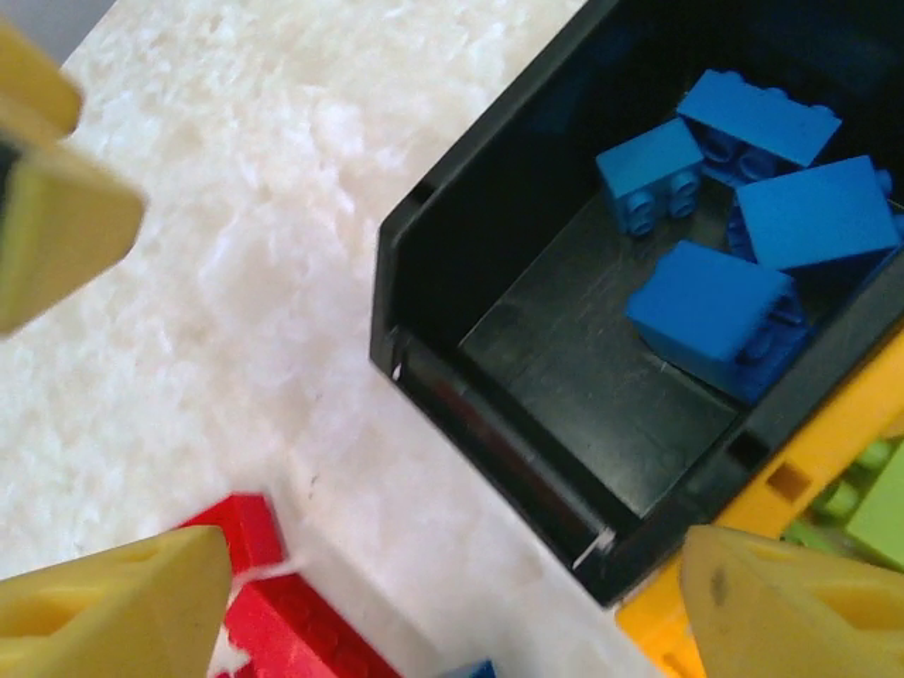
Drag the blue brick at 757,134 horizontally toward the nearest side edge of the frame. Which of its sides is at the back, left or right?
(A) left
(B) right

(A) left

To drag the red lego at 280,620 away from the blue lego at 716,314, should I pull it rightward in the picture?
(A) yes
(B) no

(B) no

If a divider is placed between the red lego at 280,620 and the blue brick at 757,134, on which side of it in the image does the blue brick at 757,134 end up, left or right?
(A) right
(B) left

(A) right

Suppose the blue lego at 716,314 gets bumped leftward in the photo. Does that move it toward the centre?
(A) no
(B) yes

(B) yes

